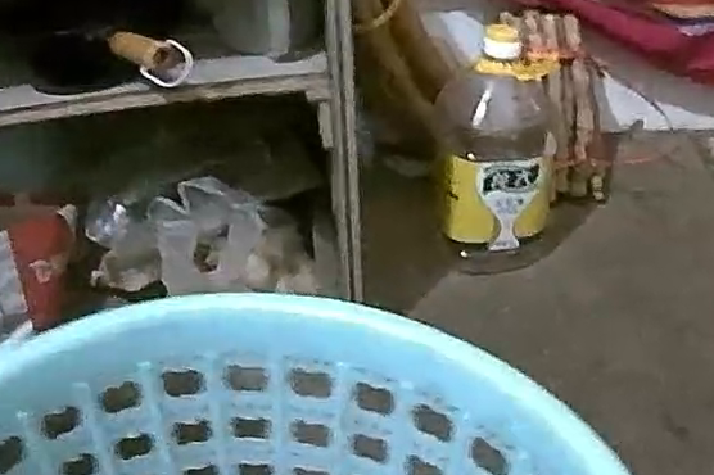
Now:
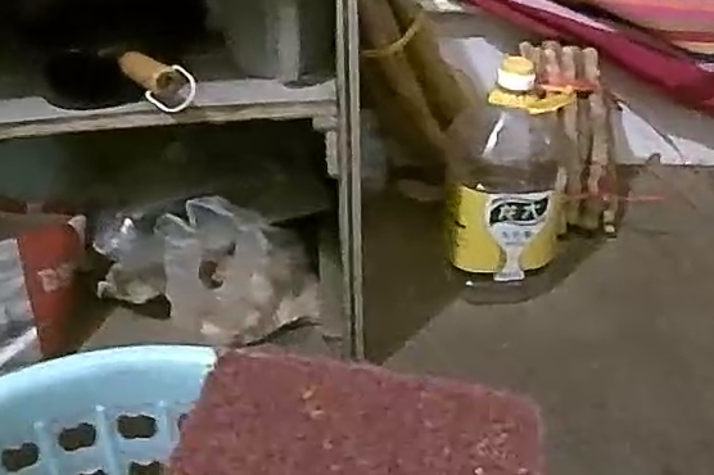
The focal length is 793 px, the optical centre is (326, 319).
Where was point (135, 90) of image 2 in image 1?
[128, 69]
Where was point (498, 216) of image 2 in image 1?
[491, 184]
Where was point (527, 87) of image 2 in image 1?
[513, 55]
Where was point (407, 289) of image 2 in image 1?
[403, 263]
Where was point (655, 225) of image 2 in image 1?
[644, 187]
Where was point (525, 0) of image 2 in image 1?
out of view
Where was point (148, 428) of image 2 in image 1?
[194, 383]
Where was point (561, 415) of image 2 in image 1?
[565, 379]
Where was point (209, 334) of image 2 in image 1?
hidden
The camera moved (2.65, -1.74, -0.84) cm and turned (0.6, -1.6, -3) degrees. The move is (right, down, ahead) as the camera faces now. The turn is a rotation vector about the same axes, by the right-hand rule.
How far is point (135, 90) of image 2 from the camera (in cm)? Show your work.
In image 1: (128, 69)
Lens distortion: too large to triangulate
Depth ≈ 78.7 cm
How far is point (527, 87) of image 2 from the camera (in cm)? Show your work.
In image 1: (513, 55)
Lens distortion: too large to triangulate
Depth ≈ 94.3 cm
